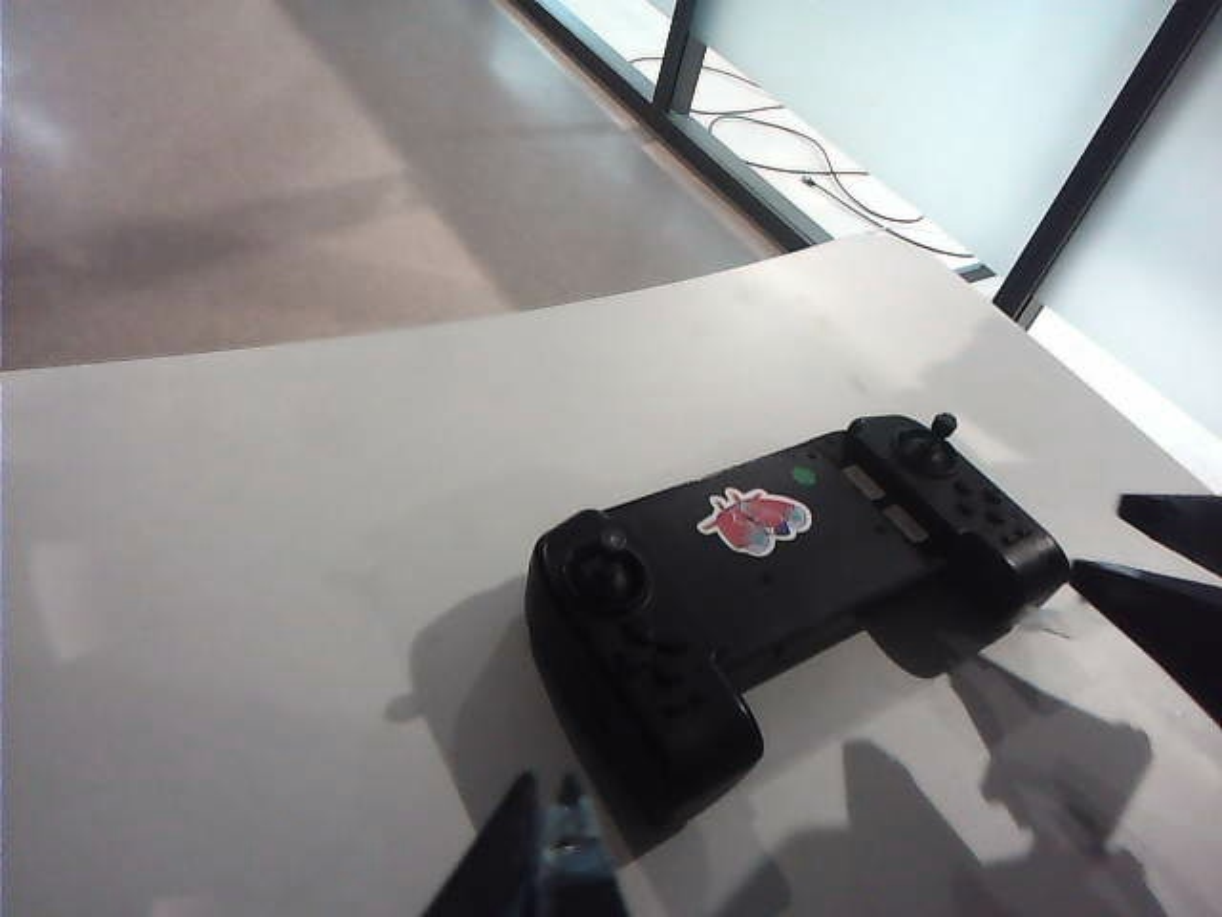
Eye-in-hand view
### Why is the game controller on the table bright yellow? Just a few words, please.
It's black, not yellow.

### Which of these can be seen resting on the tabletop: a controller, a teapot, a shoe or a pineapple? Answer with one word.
Controller

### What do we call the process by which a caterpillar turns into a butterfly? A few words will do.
It's called metamorphosis.

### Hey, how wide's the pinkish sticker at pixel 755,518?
36 millimetres.

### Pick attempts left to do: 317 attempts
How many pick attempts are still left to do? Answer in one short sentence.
There are 317 attempts left to do.

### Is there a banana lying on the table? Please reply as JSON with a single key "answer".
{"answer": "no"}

